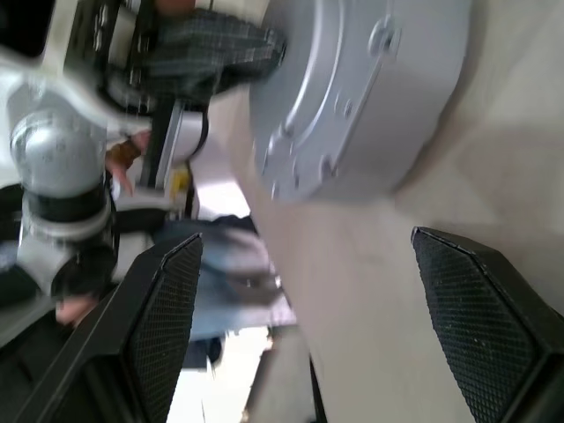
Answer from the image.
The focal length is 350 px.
Operator: What's the depth of the surface at (x=529, y=63) in this frame? Roughly is fine. Tell me briefly.
Robot: Roughly 3 inches.
Operator: Which is at less depth: the surface at (x=361, y=46) or the surface at (x=165, y=129)? Tell me briefly.
Robot: The surface at (x=361, y=46) is closer to the camera.
Operator: How far is the surface at (x=367, y=280) from me, looking through this camera? Roughly is fine. Tell me briefly.
Robot: 5 inches from the camera.
Operator: Depth estimate for the surface at (x=152, y=114), please. Roughly is fine. Tell me briefly.
Robot: The depth is 6 inches.
Operator: How far does the camera sit from the surface at (x=200, y=31)? Roughly is fine. Tell me briefly.
Robot: About 5 inches.
